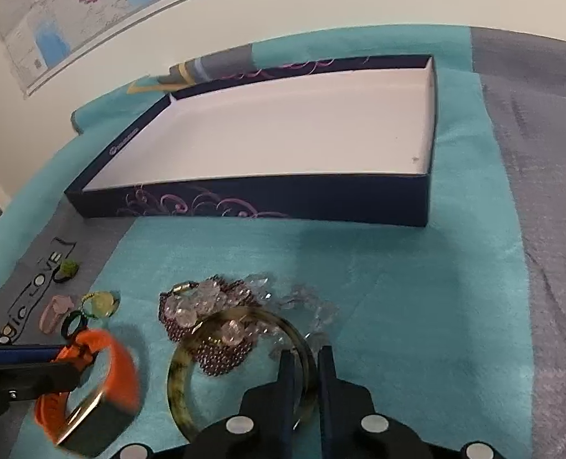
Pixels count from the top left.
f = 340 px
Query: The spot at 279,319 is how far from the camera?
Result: 13.0 centimetres or so.
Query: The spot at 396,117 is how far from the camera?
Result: 23.9 centimetres or so.
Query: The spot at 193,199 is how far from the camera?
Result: 20.5 centimetres or so.
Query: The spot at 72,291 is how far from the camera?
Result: 21.2 centimetres or so.
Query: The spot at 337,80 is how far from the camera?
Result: 29.7 centimetres or so.
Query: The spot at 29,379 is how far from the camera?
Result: 11.3 centimetres or so.
